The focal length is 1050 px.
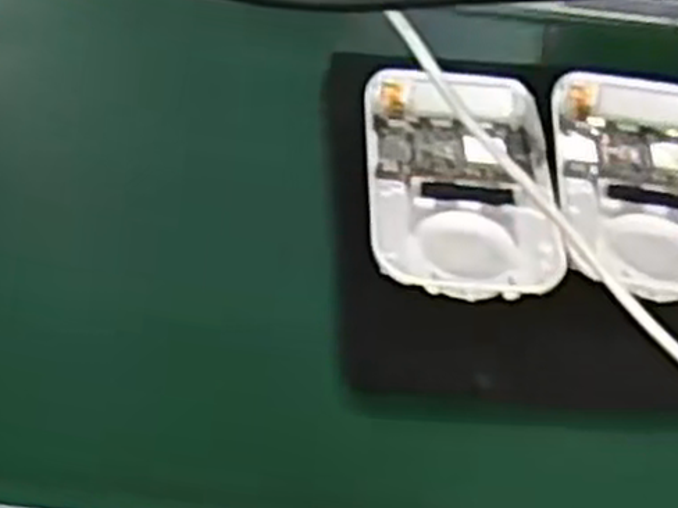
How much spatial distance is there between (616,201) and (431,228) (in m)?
0.10

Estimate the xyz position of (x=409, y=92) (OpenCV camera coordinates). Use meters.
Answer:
(0.040, -0.093, 0.608)

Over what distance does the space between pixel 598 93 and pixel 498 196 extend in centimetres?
10.7

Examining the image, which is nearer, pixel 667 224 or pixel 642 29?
pixel 667 224

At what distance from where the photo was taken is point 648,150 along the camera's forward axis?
1.960 feet

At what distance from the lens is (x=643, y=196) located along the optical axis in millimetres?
581

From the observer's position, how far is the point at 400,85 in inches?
24.00

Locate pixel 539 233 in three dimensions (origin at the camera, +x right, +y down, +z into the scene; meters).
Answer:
(0.102, -0.010, 0.544)

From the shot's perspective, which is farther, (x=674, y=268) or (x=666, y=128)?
(x=666, y=128)

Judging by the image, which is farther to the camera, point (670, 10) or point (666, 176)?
point (670, 10)

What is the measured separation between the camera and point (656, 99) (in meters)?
0.62

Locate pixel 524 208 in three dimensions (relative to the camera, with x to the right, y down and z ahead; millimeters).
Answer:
(97, -24, 561)

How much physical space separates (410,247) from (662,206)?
15.1 centimetres

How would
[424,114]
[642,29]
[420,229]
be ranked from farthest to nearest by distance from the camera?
[642,29], [424,114], [420,229]

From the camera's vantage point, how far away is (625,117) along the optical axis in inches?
24.28

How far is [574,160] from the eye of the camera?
0.59 metres

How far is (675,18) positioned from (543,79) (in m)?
0.17

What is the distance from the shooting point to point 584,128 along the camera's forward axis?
606mm

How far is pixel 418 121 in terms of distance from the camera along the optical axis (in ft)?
1.95

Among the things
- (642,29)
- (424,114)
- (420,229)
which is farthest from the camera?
(642,29)

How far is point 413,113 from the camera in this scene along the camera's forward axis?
596 millimetres

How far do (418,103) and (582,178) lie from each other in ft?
0.33

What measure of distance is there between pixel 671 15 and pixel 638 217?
0.23 m
